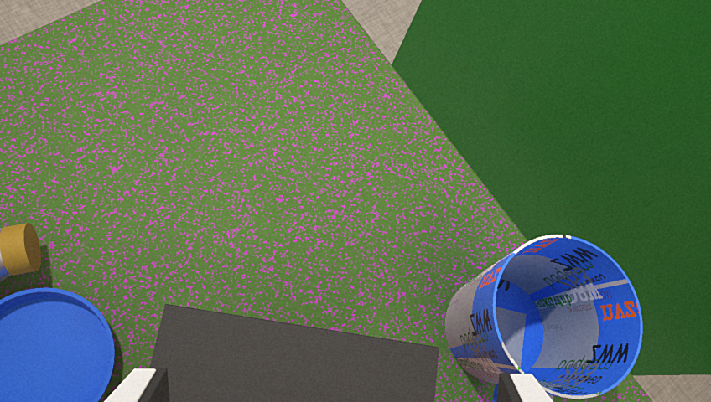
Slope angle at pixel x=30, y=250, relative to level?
90°
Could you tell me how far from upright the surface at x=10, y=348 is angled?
90°
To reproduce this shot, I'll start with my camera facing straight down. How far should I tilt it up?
20°
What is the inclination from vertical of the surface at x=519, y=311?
90°
